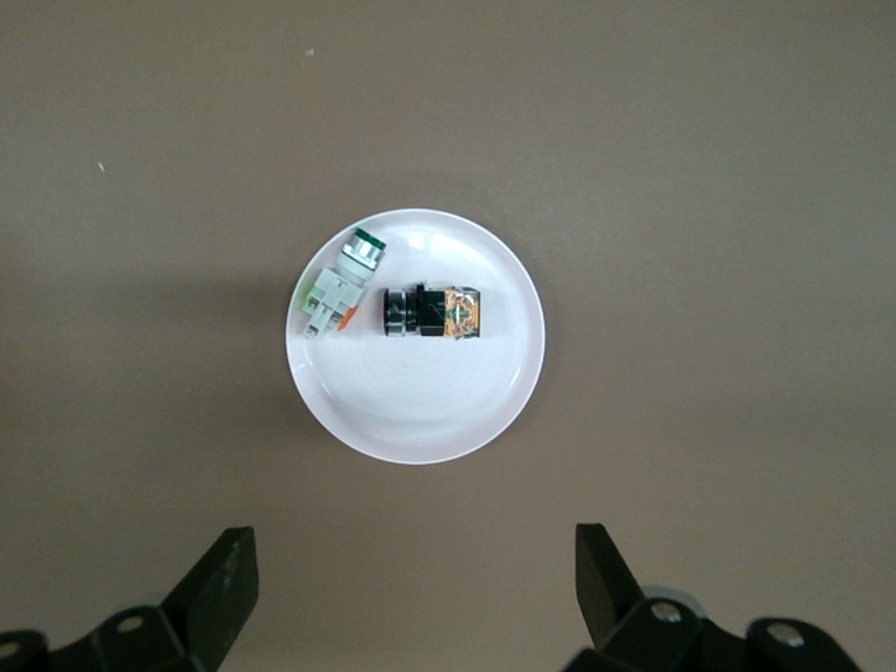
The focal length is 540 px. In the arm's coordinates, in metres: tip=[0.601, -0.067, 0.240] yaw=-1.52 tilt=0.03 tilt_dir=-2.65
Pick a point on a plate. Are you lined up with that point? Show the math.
Plate: pixel (412, 399)
Going straight down, the gripper lands at: (429, 371)
Offset right in the picture ≈ -0.013 m
Offset up in the picture ≈ -0.022 m
Picture right, in the arm's axes = (cos(yaw), sin(yaw)) = (cos(-1.52), sin(-1.52)) = (0.051, -0.999)
Picture up, in the arm's axes = (-sin(yaw), cos(yaw)) = (0.999, 0.051)
Move = offset right * picture right + offset up * picture up = -0.013 * (0.051, -0.999) + (-0.022) * (0.999, 0.051) = (-0.023, 0.012) m
New position = tip + move = (0.601, -0.067) + (-0.023, 0.012) = (0.578, -0.055) m
Distance to move = sqrt((-0.023)^2 + 0.012^2) = 0.026 m
Lined up (within 0.02 m)? 0.026 >= 0.02, so no
